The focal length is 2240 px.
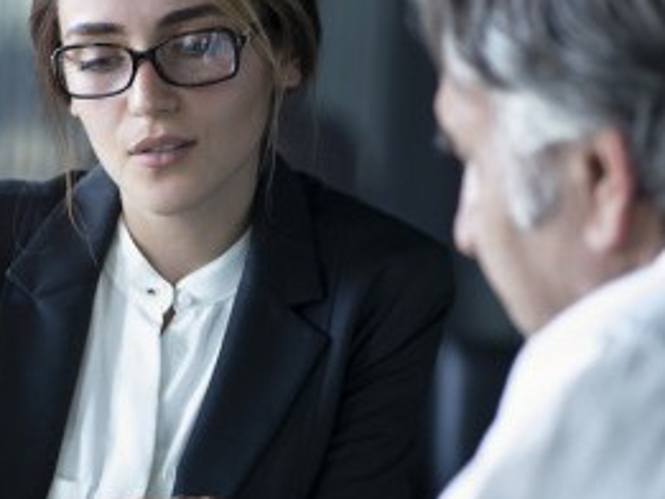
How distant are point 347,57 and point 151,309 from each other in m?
2.46

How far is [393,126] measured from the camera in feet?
13.9

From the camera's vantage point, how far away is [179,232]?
5.97 feet

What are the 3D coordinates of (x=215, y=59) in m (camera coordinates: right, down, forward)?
(-0.09, -0.15, 1.75)

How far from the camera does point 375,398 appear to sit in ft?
5.92

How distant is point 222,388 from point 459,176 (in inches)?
98.1

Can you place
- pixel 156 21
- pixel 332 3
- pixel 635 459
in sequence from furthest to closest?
pixel 332 3
pixel 156 21
pixel 635 459

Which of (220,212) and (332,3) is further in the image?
(332,3)

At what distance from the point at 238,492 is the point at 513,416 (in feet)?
2.65

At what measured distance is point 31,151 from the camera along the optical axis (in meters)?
4.30

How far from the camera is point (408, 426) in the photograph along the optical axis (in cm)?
182

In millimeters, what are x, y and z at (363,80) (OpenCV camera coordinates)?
(57, -319, 4220)

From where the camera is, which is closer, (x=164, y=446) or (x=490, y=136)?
(x=490, y=136)

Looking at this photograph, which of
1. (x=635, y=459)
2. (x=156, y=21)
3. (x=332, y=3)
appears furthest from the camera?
(x=332, y=3)

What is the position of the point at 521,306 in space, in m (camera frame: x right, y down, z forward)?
(0.09, 0.03, 1.11)

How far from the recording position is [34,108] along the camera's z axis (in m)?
4.28

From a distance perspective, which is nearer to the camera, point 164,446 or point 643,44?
point 643,44

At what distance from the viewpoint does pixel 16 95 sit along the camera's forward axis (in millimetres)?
4302

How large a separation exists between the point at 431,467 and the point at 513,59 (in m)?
1.74

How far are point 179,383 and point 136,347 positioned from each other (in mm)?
45

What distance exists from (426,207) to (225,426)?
252 centimetres

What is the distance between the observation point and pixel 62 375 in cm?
177

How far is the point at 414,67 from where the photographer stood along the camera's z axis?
4.20 m
